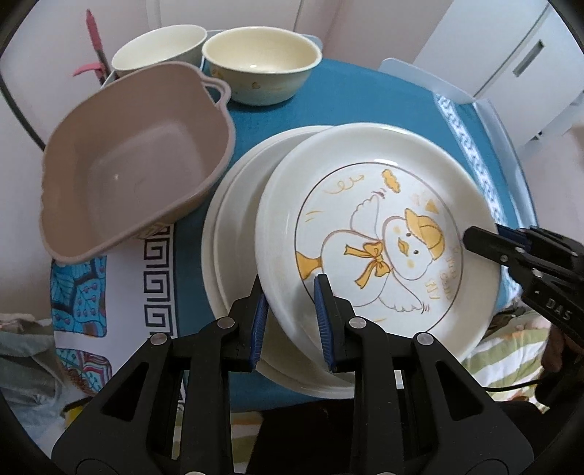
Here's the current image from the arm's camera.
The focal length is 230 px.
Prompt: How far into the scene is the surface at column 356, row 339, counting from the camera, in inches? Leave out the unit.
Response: 2.6

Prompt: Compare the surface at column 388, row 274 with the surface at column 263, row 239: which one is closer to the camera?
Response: surface at column 263, row 239

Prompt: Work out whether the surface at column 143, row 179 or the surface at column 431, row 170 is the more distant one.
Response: surface at column 143, row 179

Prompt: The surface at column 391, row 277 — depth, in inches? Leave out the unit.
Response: 5.2

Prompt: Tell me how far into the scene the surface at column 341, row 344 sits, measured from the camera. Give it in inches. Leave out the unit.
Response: 2.6

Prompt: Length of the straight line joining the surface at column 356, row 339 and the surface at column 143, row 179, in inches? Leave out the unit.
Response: 9.0

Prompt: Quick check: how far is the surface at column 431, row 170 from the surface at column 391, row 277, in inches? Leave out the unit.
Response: 3.6

